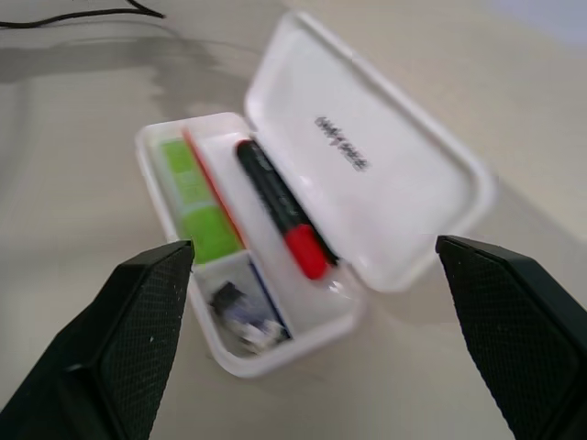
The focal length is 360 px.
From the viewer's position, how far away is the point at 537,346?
63mm

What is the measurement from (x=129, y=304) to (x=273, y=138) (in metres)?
0.231

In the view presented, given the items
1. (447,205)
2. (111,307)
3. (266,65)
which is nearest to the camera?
(111,307)

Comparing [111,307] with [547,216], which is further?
[547,216]

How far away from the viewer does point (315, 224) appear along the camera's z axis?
0.236 meters

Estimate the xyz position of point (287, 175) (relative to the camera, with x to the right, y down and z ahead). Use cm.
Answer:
(-0.1, -3.2, 26.1)

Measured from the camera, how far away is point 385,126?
0.703 feet

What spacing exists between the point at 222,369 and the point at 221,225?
0.086m

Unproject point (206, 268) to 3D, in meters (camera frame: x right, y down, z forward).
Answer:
(-0.048, 0.029, 0.214)

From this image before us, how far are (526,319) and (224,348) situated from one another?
0.149 meters

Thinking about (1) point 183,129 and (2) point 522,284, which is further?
(1) point 183,129

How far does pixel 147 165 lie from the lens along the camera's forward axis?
0.263m

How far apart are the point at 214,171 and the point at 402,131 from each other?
0.142 metres

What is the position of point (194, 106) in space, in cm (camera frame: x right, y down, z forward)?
(-8.6, -10.4, 33.1)

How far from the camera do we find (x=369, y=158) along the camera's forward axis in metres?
0.220

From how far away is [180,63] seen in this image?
1.212ft

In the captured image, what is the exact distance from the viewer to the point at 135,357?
65 millimetres

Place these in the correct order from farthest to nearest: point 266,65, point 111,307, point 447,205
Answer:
point 266,65 → point 447,205 → point 111,307

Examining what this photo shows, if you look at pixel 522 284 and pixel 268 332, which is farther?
pixel 268 332

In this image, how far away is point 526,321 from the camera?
65 millimetres

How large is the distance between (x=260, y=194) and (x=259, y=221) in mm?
19

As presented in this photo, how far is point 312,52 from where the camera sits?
256 millimetres

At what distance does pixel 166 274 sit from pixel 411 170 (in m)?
0.155
